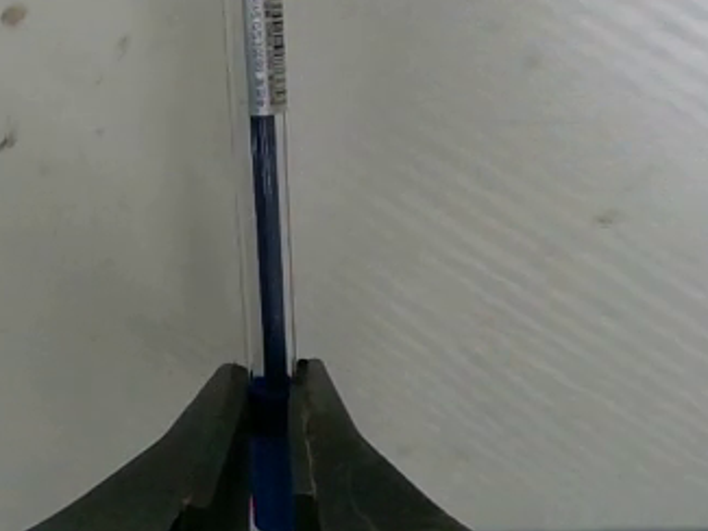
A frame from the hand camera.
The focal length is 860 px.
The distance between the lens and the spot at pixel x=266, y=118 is 12.5 cm.
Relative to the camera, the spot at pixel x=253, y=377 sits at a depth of 13.4 cm.
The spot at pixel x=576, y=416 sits 18.1 cm from the camera.
